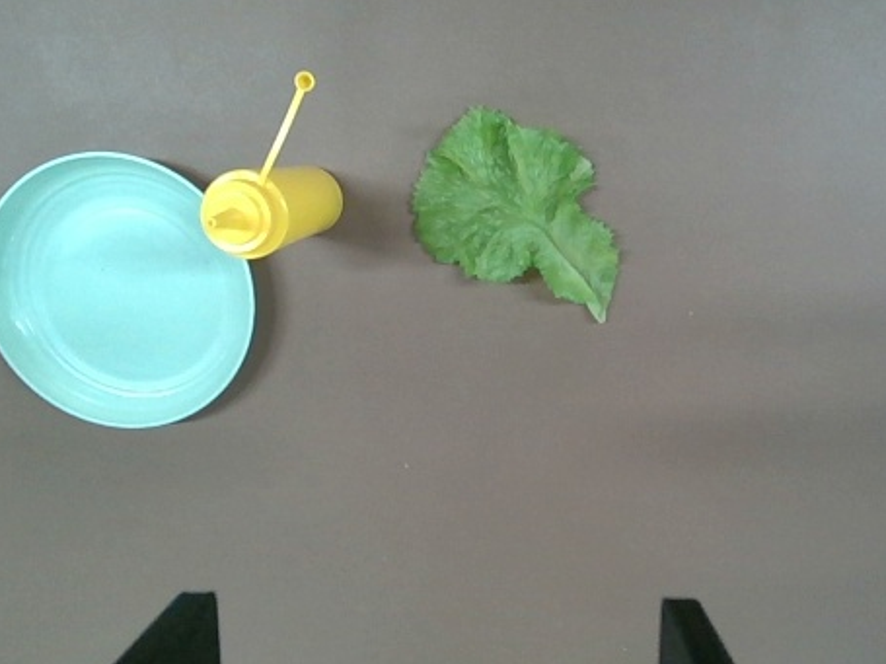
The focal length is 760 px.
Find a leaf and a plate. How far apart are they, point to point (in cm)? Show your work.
Leaf: at (501, 185), depth ~ 52.5 cm
Plate: at (115, 308), depth ~ 55.5 cm
Offset across the image ~ 29.7 cm
Depth offset = 55.5 - 52.5 = 3.0 cm
Distance = sqrt(offset across the image**2 + depth offset**2) = sqrt(29.7**2 + 3.0**2) = 29.9 cm
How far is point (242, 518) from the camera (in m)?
0.598
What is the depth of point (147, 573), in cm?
61.1
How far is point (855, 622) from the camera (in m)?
0.606
